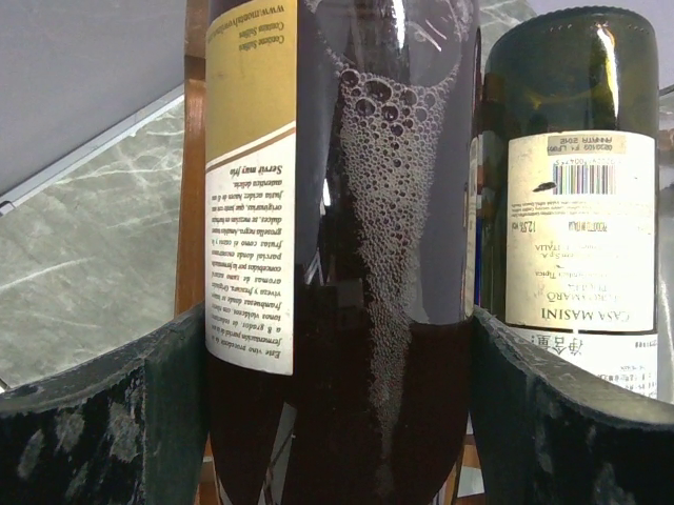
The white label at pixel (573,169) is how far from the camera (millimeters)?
172 mm

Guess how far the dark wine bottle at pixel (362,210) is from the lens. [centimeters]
9.9 cm

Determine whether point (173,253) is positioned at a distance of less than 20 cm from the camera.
No

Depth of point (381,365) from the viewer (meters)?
0.100 m

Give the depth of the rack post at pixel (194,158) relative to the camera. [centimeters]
18.1 cm

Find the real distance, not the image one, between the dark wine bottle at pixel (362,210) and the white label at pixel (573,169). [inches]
4.6 in

